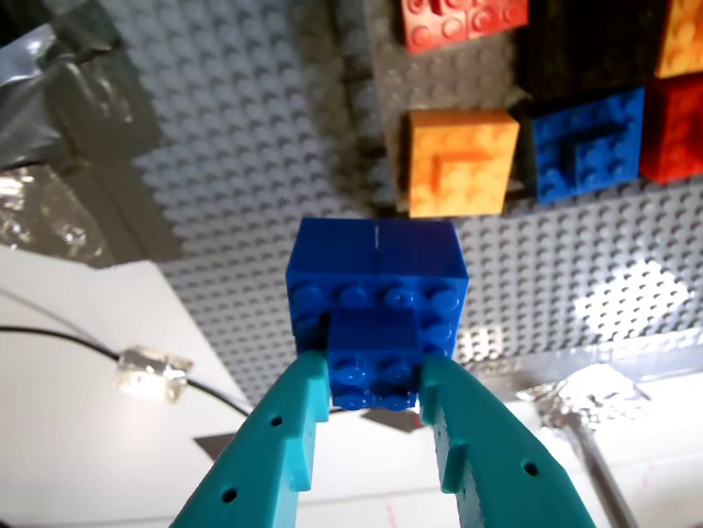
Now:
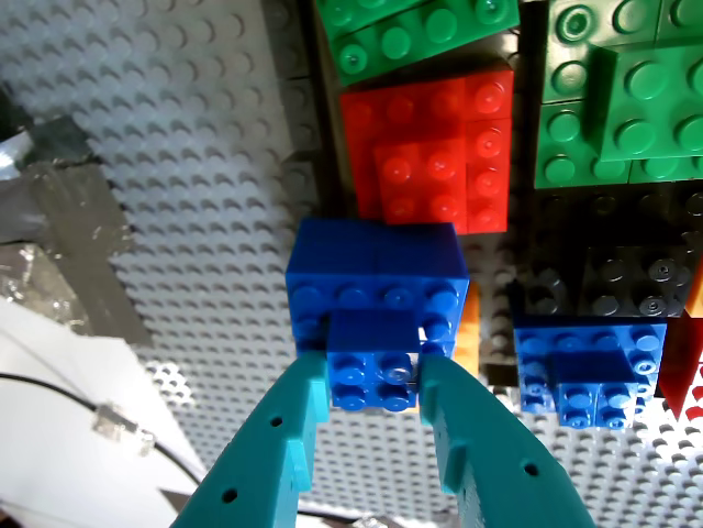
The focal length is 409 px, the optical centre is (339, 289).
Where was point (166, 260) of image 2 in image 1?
[195, 150]
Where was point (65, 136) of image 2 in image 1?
[90, 24]
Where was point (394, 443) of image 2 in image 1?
hidden
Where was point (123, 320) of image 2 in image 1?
[148, 236]
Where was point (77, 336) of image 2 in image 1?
[93, 270]
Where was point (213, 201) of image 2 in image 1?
[243, 71]
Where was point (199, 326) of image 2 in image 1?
[231, 220]
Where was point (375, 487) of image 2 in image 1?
hidden
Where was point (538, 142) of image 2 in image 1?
on the gripper
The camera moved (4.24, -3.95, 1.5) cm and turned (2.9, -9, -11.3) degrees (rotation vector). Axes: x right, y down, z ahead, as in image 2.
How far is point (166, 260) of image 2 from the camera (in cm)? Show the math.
Same point in image 1: (195, 150)
Lens distortion: small
Corrected for the turn = (195, 150) rotated by (-2.9, 9, 11.3) degrees = (291, 159)
Disparity in x = 291 - 166 = 125 px
Pixels from centre = 291 - 339 = -48 px
Depth = (focal length * move right - pixels from centre * move ahead) / disparity = (409 * 4.24 - (-48) * 1.5) / 125 = (1734.16 - (-72)) / 125 = 1806.16 / 125 = 14.4 cm
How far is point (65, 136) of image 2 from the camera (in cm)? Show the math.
Same point in image 1: (90, 24)
Lens distortion: small
Corrected for the turn = (90, 24) rotated by (-2.9, 9, 11.3) degrees = (224, 36)
Disparity in x = 224 - 65 = 159 px
Pixels from centre = 224 - 339 = -115 px
Depth = (focal length * move right - pixels from centre * move ahead) / disparity = (409 * 4.24 - (-115) * 1.5) / 159 = (1734.16 - (-172.5)) / 159 = 1906.66 / 159 = 12.0 cm
